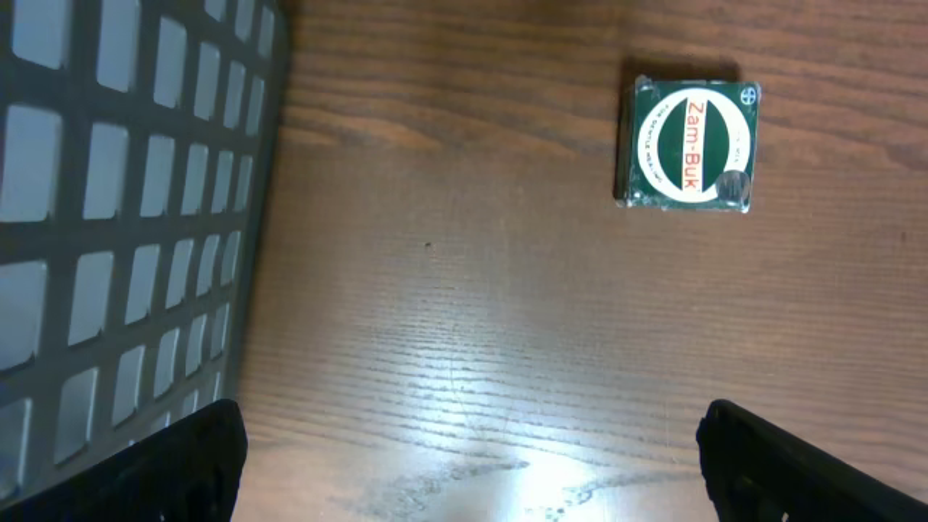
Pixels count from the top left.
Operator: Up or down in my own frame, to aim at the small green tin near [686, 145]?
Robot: Up.
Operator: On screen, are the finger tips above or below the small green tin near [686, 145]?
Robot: Below.
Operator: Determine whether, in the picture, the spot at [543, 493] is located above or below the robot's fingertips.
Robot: Below.
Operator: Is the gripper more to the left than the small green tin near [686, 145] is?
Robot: Yes.
